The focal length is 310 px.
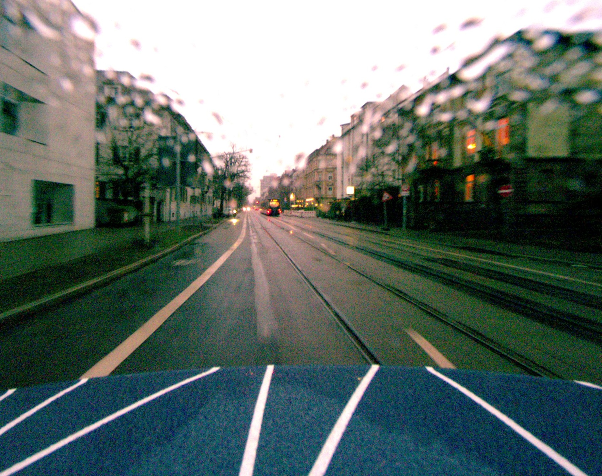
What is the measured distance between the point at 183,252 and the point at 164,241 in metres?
2.94

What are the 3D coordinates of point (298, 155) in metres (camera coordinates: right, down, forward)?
(-0.60, -12.46, 45.99)

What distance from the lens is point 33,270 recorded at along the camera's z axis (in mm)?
7499

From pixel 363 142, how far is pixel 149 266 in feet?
152

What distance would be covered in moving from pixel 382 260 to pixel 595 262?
6919mm

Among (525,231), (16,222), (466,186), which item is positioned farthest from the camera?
(466,186)

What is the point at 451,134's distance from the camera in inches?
1112

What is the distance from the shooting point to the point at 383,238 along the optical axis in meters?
19.2

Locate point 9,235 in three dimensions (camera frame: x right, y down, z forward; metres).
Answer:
(-11.65, -0.09, 11.28)

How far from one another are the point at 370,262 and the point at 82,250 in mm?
10122

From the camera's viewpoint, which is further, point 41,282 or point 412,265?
point 412,265

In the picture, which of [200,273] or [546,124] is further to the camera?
[546,124]

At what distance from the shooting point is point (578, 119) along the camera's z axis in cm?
2227

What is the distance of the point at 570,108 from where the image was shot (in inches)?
875

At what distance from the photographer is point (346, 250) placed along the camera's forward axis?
1249 centimetres

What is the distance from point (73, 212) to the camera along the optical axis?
1557cm

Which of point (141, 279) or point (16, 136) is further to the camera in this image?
point (16, 136)

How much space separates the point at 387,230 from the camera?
2389 cm

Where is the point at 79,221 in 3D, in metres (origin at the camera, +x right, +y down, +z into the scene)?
(-12.45, -0.93, 16.16)

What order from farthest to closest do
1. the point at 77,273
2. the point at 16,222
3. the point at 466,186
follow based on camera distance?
the point at 466,186 → the point at 16,222 → the point at 77,273

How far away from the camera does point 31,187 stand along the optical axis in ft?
40.4

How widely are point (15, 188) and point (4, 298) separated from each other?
30.2 ft

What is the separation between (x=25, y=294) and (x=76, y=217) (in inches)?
498
